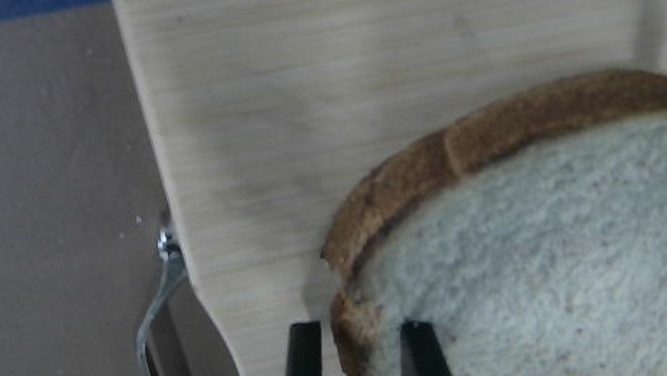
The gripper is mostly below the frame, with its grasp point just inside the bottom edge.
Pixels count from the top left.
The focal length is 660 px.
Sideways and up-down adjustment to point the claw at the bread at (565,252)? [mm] Right 44 mm and up 32 mm
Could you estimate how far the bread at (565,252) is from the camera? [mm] 146 mm
